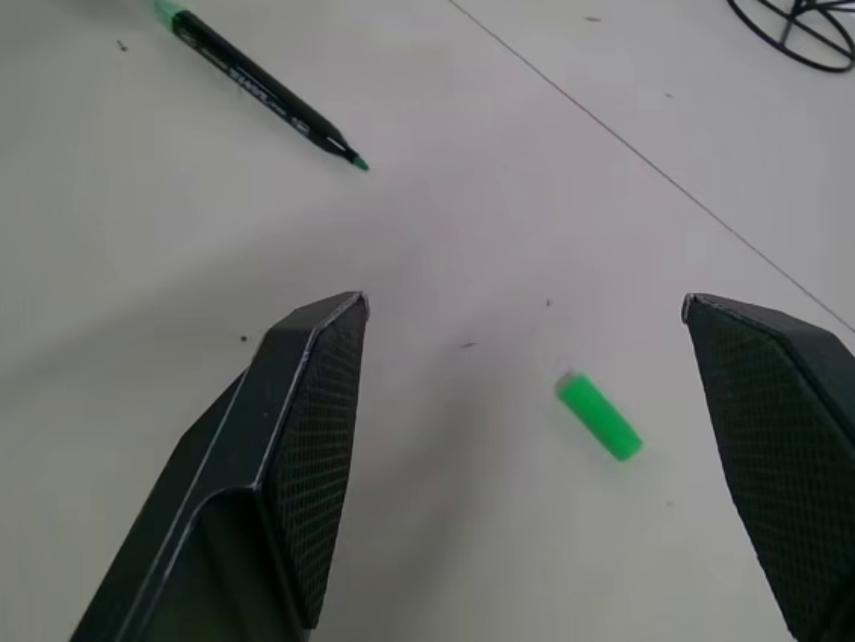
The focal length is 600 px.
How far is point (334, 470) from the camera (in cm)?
7.8
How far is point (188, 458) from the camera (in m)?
0.060
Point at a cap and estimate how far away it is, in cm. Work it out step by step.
Pixel: (598, 417)
Edges: (562, 375), (634, 454)
Apparent size = sqrt((634 - 562)^2 + (454 - 375)^2) = 107 px
True size ≈ 3.8 cm
Distance = focal length * true size / apparent size = 600 * 3.8 / 107 = 21.3 cm
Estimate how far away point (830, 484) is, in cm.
6.2
